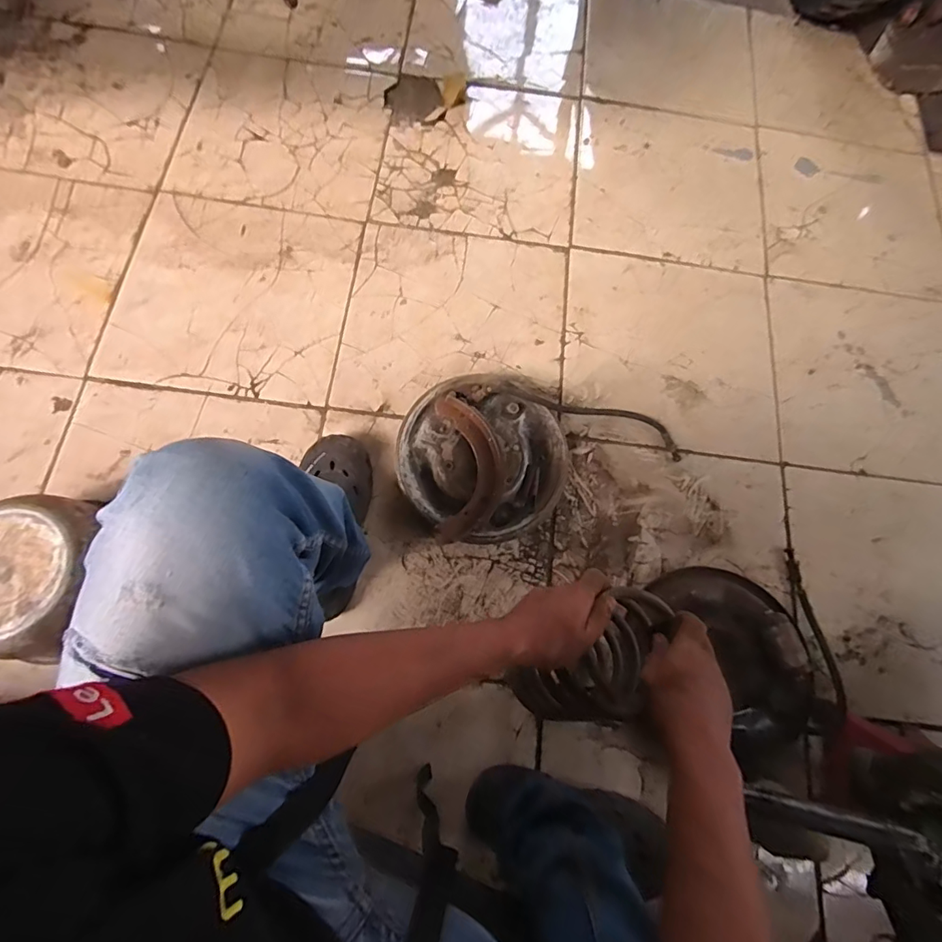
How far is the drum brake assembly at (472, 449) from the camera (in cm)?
81.8
